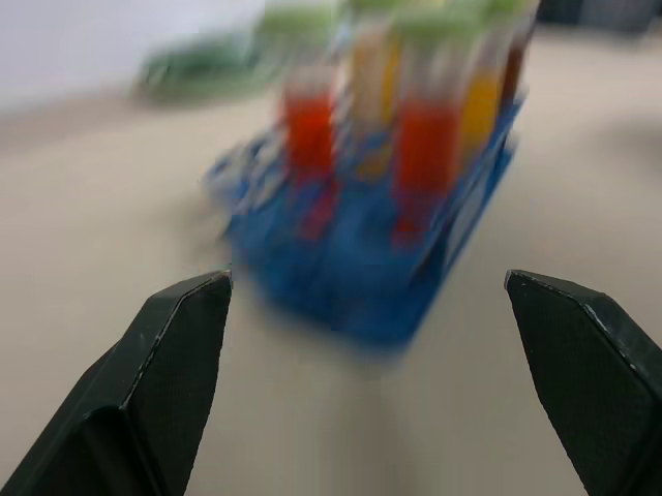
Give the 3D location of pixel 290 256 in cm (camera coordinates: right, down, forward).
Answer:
(-1.8, 0.3, 18.0)

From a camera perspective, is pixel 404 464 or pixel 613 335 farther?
pixel 404 464

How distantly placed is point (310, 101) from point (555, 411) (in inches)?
6.48

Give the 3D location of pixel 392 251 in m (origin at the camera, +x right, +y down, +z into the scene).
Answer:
(0.023, 0.001, 0.159)

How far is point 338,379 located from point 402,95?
119mm

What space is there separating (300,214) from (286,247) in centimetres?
1.8

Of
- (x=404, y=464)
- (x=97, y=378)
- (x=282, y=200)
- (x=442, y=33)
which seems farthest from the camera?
(x=282, y=200)

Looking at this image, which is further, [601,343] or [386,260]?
[386,260]

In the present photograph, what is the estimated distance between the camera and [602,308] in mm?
71

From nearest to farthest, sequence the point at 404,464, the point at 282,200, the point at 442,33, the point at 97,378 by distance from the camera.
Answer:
the point at 97,378 < the point at 404,464 < the point at 442,33 < the point at 282,200

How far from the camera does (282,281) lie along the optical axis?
0.186 meters

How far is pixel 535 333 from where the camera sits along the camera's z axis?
88 mm

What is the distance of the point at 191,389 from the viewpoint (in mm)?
74

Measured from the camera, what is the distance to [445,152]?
182mm

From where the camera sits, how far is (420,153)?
0.598ft

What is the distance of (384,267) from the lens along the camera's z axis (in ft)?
0.512

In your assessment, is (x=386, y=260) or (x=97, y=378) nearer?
(x=97, y=378)

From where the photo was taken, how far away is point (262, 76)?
0.507 m

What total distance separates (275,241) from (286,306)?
30mm

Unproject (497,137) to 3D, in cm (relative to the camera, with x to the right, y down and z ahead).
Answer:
(9.5, -6.4, 23.4)

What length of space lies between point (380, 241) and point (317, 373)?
5.7 cm

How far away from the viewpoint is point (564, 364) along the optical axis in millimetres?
77

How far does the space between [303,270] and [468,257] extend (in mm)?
88
